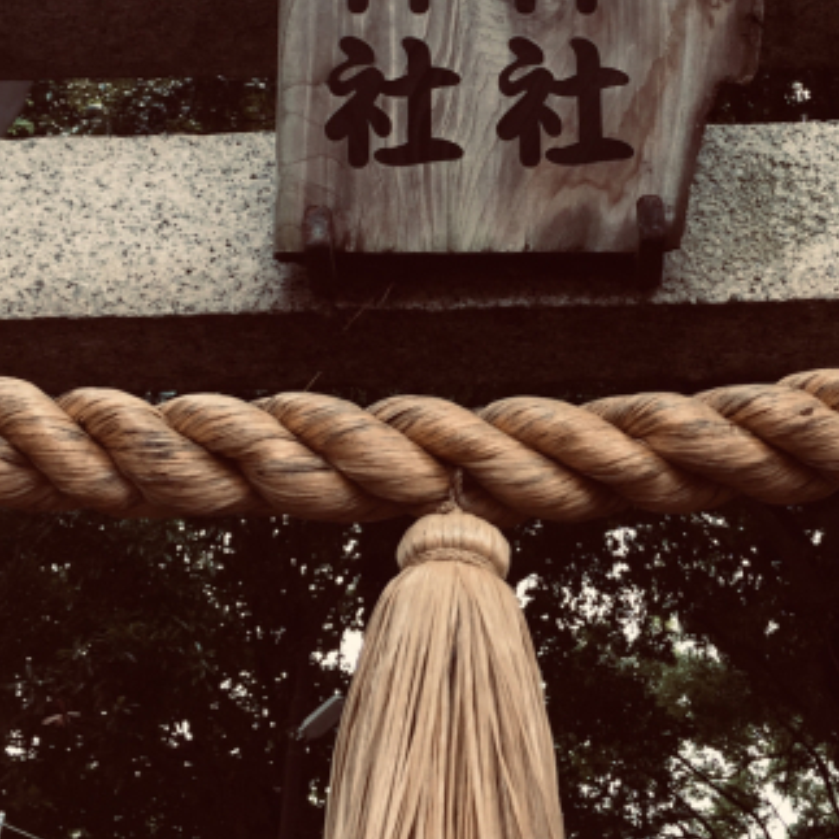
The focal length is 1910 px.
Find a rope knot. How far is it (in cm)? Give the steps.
Location: (455, 544)
Opposite edges: (403, 538), (510, 549)
Size in pixels = √((510 - 403)² + (549 - 538)²) = 108 px
Physical size ≈ 9.5 cm
Depth = focal length · physical size / size in pixels = 1910 · 9.5 / 108 = 168.0 cm
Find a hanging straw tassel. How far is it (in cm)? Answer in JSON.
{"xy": [445, 809], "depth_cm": 157.2}
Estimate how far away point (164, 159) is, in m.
2.248
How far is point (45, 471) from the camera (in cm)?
171.0
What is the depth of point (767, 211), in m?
2.180
